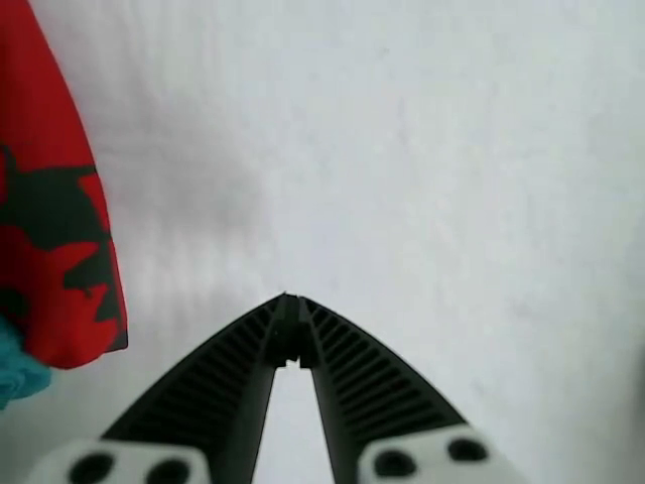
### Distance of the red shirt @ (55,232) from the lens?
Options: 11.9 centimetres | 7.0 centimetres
11.9 centimetres

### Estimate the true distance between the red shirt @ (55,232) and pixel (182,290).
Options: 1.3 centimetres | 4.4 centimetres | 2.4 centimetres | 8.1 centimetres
4.4 centimetres

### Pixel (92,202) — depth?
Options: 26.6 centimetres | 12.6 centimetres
12.6 centimetres

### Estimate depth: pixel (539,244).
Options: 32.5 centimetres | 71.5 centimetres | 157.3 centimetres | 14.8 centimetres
14.8 centimetres

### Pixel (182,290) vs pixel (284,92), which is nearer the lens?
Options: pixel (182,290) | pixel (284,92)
pixel (284,92)

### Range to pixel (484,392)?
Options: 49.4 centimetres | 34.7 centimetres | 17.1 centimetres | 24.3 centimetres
17.1 centimetres

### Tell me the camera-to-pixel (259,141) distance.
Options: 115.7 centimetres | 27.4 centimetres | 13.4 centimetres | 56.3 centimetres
13.4 centimetres

